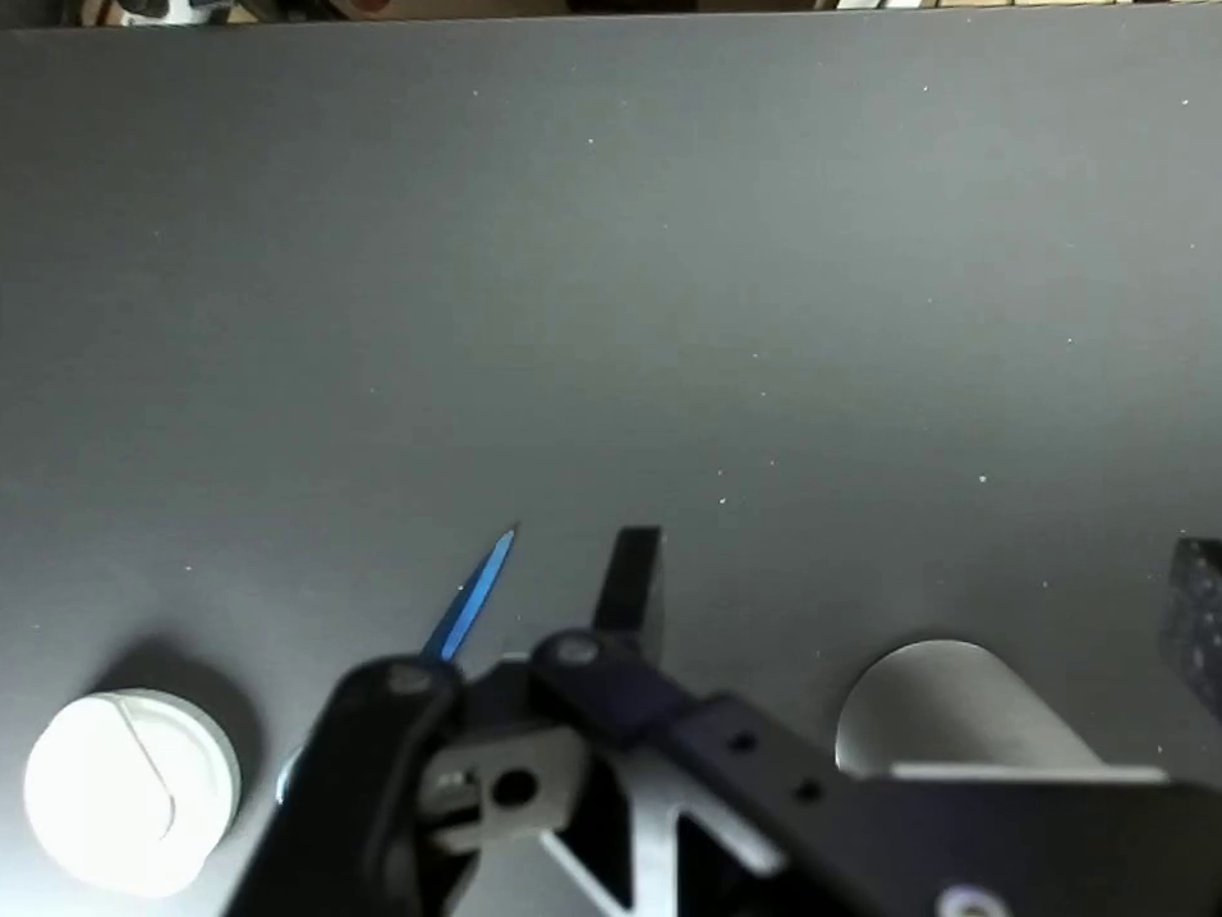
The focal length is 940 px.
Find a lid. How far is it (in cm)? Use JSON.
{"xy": [133, 792], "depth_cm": 40.9}
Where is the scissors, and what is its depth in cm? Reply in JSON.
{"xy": [472, 603], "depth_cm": 42.3}
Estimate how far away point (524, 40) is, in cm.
40.2
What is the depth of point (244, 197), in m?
0.401
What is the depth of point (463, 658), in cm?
42.8
